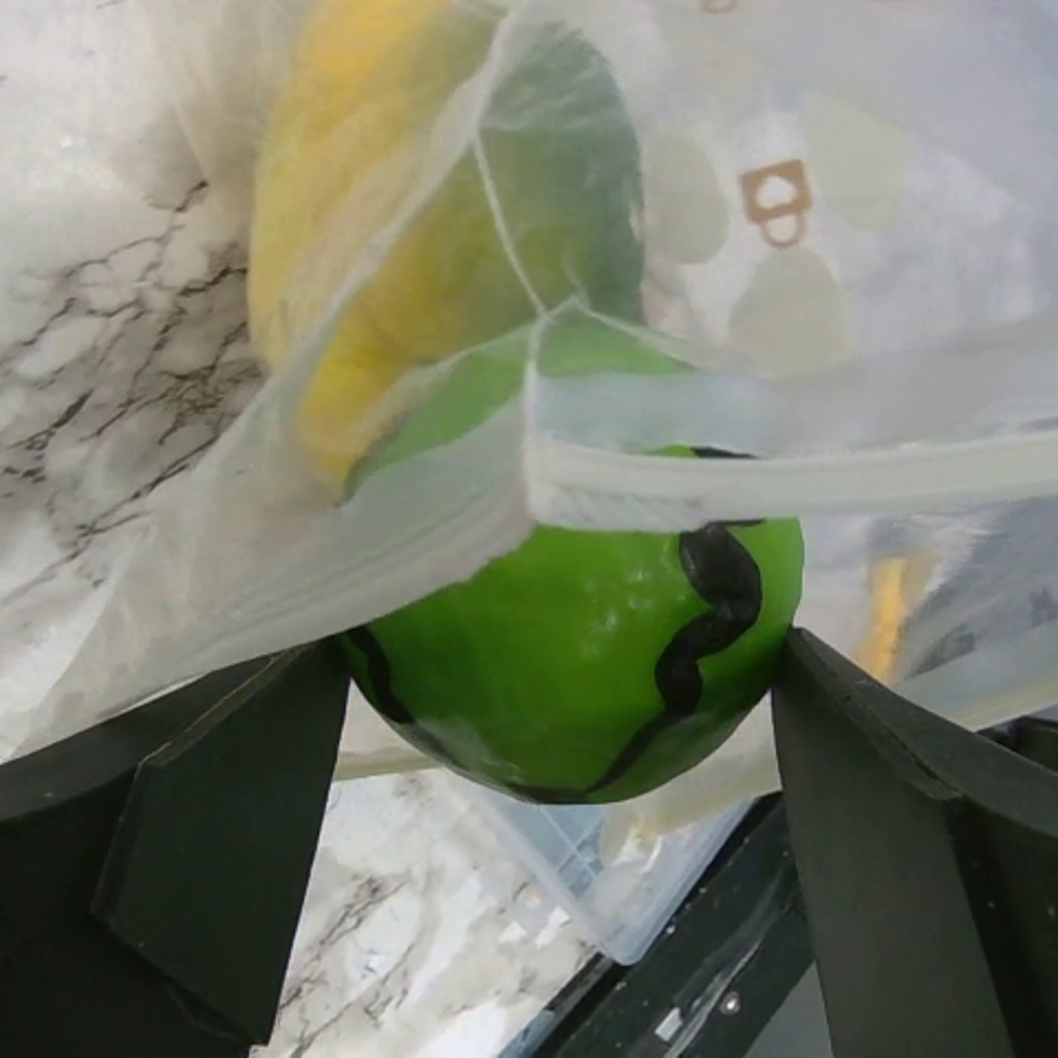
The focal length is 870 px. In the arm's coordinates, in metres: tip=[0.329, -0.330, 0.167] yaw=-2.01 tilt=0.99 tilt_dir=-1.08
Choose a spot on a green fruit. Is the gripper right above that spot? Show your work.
Green fruit: at (580, 673)
Spot straight below the gripper: (553, 648)
Gap right in the picture: about -0.015 m (measured in the arm's xy plane; from this camera angle, the point appears right of the landing spot)
Gap up in the picture: about 0.004 m
Picture right, in the arm's axes = (cos(yaw), sin(yaw)) = (cos(-2.01), sin(-2.01)) = (-0.425, -0.905)
Picture up, in the arm's axes = (-sin(yaw), cos(yaw)) = (0.905, -0.425)
Move = gap right * picture right + gap up * picture up = -0.015 * (-0.425, -0.905) + 0.004 * (0.905, -0.425) = (0.010, 0.012) m
New position = tip + move = (0.329, -0.330) + (0.010, 0.012) = (0.339, -0.318) m
Distance to move = sqrt(0.010^2 + 0.012^2) = 0.016 m
Lined up (within 0.02 m)? 0.016 < 0.02, so yes
